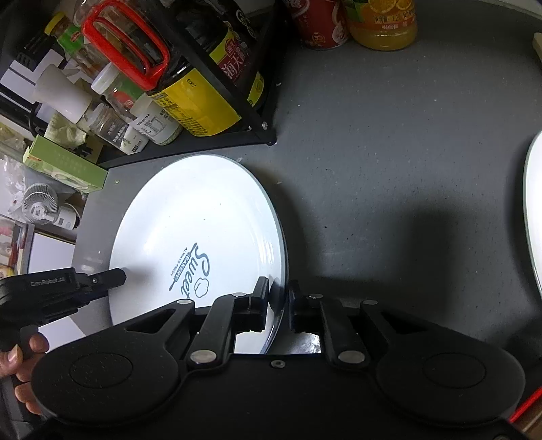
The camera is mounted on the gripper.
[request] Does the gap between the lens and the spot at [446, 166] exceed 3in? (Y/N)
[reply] Y
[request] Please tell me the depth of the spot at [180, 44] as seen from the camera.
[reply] 120mm
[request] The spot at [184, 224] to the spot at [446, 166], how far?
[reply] 228mm
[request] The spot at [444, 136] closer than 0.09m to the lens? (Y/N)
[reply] N
